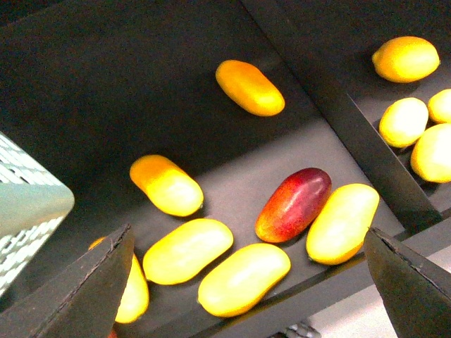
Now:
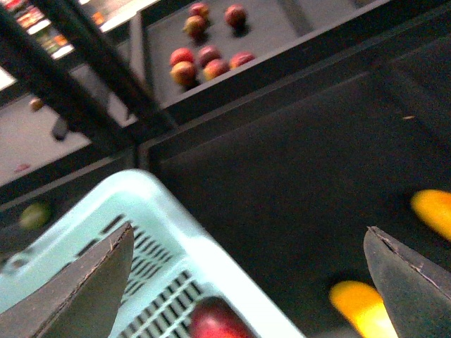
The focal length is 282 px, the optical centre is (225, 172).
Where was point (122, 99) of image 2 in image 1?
out of view
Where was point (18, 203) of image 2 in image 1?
out of view
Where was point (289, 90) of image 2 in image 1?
out of view
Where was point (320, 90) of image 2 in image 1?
out of view
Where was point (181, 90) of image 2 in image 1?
out of view
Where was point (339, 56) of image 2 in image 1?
out of view
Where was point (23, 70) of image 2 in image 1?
out of view
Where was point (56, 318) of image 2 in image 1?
on the gripper
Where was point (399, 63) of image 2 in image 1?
out of view
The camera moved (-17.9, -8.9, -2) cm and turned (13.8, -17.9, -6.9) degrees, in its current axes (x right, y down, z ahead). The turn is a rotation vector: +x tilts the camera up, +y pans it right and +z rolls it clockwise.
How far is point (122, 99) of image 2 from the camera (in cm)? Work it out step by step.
Match in image 1: out of view, so can't triangulate
Depth by eye ≈ 68.0 cm
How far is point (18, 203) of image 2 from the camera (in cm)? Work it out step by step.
Match in image 1: out of view, so can't triangulate
Depth by eye ≈ 82.3 cm
